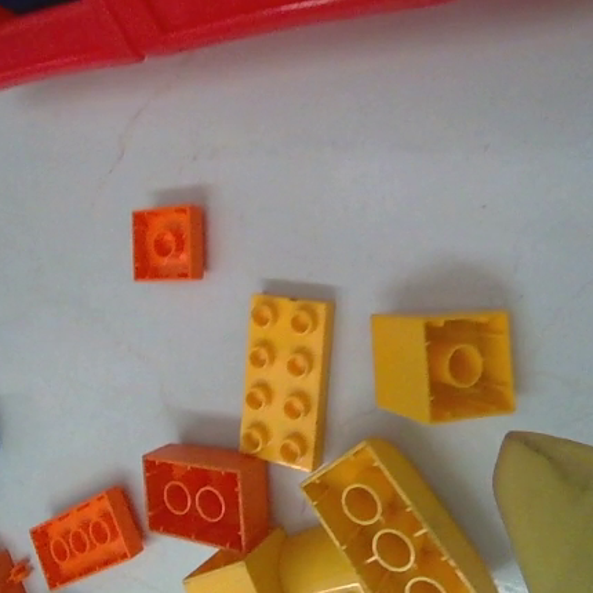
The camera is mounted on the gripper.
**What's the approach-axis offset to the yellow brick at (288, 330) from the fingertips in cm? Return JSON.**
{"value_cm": 10.1}

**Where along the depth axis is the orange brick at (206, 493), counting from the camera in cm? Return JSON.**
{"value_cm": 21.0}

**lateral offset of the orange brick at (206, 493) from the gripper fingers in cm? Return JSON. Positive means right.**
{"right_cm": -0.8}

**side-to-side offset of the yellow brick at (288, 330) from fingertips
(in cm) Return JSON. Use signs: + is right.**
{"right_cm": 2.3}

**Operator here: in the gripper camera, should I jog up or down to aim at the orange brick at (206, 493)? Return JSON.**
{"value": "down"}

